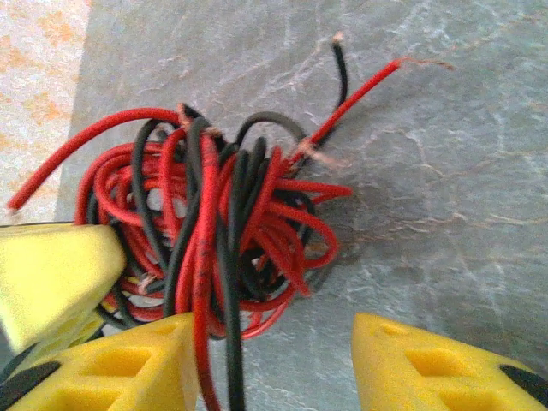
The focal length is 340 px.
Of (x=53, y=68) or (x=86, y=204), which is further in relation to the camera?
(x=53, y=68)

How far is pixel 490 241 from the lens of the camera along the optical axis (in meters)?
0.099

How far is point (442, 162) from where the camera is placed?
11.1cm

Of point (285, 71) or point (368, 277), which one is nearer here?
point (368, 277)

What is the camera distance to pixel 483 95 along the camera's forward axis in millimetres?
105

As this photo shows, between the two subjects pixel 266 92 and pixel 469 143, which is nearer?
pixel 469 143

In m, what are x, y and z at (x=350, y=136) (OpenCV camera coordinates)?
(0.031, -0.028, 0.140)

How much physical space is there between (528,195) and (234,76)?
170mm

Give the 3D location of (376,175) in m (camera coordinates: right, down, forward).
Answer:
(0.038, -0.011, 0.129)

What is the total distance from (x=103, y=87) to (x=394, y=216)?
1.426 feet

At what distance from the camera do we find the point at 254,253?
0.108 metres

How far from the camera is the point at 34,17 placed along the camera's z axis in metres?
0.563

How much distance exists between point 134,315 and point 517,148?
0.133 meters

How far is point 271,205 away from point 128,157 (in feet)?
0.166

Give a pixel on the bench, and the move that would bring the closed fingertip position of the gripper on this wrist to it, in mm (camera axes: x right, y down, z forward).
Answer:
(445, 172), offset (55, -45, 17)

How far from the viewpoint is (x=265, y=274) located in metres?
0.122

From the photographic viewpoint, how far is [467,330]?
10.0 centimetres

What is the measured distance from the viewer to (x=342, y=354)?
0.130 meters

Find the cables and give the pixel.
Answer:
(223, 223)
